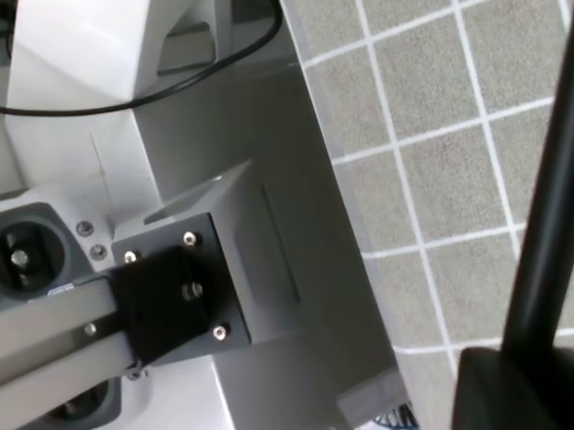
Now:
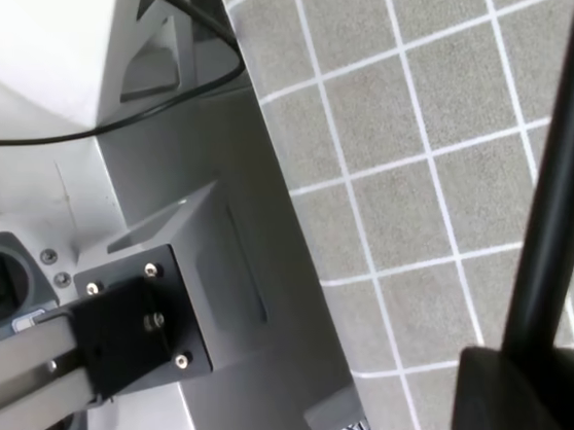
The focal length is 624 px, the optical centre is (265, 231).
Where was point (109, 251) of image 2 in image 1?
[146, 222]
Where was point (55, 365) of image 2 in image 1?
[94, 328]
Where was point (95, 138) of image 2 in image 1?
[131, 111]
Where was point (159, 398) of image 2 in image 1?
[191, 375]
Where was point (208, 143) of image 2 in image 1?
[243, 121]
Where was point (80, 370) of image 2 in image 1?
[120, 334]
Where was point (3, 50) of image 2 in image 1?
[42, 20]
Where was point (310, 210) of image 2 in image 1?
[354, 178]
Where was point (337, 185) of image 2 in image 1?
[385, 152]
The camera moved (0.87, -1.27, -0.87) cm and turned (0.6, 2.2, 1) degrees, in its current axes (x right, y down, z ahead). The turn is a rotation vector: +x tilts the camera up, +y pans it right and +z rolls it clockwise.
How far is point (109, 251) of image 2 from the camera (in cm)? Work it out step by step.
In image 1: (146, 222)
Lens distortion: small
With the camera's turn undone = (146, 222) rotated by (-0.6, -2.2, -1) degrees = (121, 231)
Shift in y = 231 - 251 = -20 px
Pixels from centre = 231 - 231 = 0 px
Depth = (focal length * move down - pixels from centre * move ahead) / shift = (624 * (-1.27) - 0 * (-0.87)) / (-20) = (-792.48 - 0) / (-20) = -792.48 / (-20) = 39.6 cm
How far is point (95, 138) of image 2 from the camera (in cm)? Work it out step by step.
In image 1: (131, 111)
Lens distortion: small
With the camera's turn undone = (131, 111) rotated by (-0.6, -2.2, -1) degrees = (104, 119)
Shift in y = 119 - 138 = -19 px
Pixels from centre = 119 - 231 = -112 px
Depth = (focal length * move down - pixels from centre * move ahead) / shift = (624 * (-1.27) - (-112) * (-0.87)) / (-19) = (-792.48 - 97.44) / (-19) = -889.92 / (-19) = 46.8 cm
